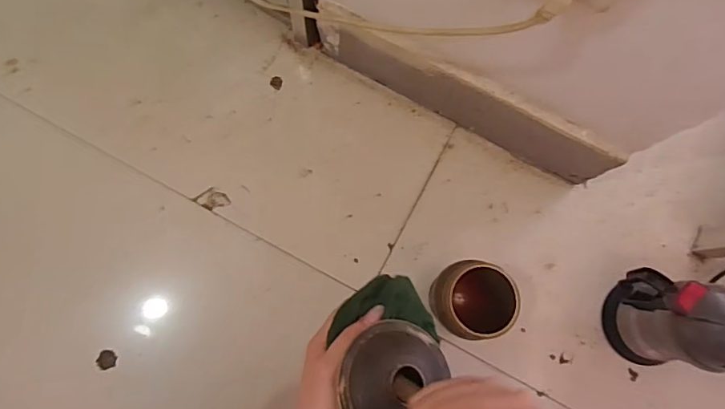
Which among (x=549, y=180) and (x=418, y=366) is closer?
(x=418, y=366)

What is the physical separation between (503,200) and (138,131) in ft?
1.897

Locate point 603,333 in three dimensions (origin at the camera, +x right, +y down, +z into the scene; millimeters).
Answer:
(354, 188, 716)

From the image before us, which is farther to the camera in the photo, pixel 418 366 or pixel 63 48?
pixel 63 48

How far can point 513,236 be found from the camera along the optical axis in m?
0.740

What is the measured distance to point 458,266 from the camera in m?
0.606

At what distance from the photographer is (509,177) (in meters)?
0.753

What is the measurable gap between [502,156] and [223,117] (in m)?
0.445

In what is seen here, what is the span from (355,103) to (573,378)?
52.1 centimetres

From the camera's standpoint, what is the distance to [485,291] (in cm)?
68.4

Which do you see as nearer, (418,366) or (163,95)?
(418,366)

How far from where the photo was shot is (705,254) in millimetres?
727

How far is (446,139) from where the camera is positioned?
755mm

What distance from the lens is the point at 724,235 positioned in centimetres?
70.5

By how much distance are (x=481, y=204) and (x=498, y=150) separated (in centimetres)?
9.0

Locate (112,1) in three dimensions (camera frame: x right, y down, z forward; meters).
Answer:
(-0.407, -0.331, 0.761)

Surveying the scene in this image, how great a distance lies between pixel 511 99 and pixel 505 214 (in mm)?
196

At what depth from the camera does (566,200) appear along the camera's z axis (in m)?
0.749

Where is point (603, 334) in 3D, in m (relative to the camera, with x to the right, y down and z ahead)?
(0.353, 0.191, 0.716)

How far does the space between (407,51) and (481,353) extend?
1.435ft

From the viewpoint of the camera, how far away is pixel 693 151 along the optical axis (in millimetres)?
773
